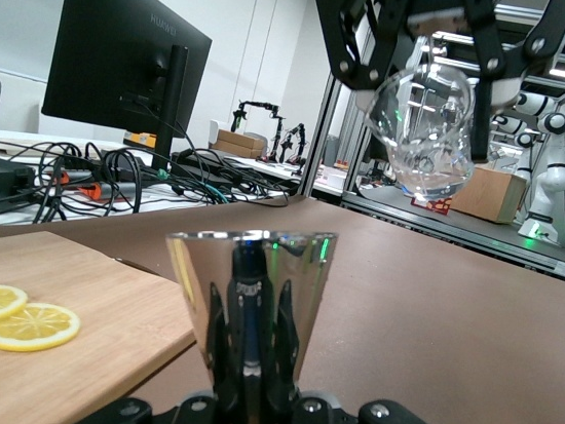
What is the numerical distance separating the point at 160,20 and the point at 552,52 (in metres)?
0.972

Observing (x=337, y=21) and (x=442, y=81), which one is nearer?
(x=442, y=81)

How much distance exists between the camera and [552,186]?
7.464 feet

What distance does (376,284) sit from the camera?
0.640m

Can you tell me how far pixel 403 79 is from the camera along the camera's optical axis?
255mm

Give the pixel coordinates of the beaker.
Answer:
(421, 118)

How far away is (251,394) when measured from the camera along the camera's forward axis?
106 millimetres

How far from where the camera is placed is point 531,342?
0.561 metres

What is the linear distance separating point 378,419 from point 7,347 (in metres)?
0.247

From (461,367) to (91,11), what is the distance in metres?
0.881

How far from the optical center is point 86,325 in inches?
11.69

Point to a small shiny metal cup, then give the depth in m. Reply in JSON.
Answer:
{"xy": [251, 287], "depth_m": 0.102}

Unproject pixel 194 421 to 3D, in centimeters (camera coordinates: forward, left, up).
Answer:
(10.4, 2.3, -5.6)

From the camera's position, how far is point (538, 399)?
0.398 meters

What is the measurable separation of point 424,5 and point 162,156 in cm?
85.4

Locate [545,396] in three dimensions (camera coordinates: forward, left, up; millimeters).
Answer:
(409, -282, -198)

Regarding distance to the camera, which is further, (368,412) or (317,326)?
(317,326)

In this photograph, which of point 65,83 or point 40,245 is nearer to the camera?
point 40,245

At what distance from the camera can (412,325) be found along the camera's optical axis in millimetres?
506
